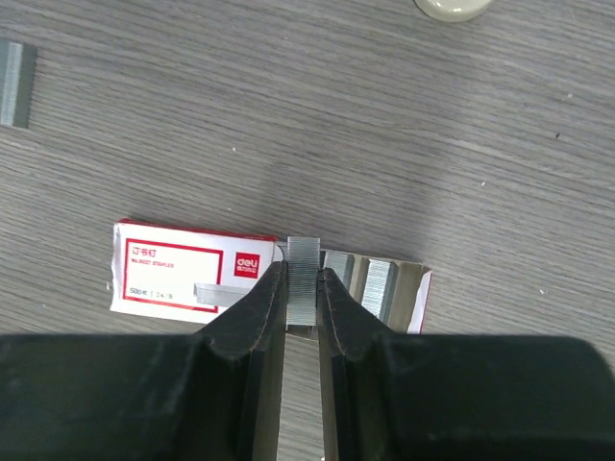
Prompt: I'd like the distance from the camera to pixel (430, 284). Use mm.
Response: 163 mm.

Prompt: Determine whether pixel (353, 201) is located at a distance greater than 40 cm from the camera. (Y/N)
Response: N.

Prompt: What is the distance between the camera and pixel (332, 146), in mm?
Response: 159 mm.

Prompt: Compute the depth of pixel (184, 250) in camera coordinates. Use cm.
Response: 15.5 cm.

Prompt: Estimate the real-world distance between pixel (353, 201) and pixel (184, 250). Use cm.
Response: 7.3 cm.

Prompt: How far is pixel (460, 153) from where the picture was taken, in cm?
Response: 15.7 cm.

